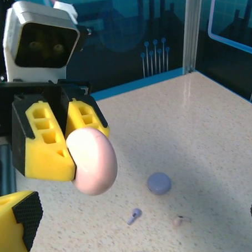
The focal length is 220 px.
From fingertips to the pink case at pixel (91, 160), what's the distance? 63mm
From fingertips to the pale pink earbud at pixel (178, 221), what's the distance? 347mm
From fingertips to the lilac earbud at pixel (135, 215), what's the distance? 351mm
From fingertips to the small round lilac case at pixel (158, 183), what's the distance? 375mm
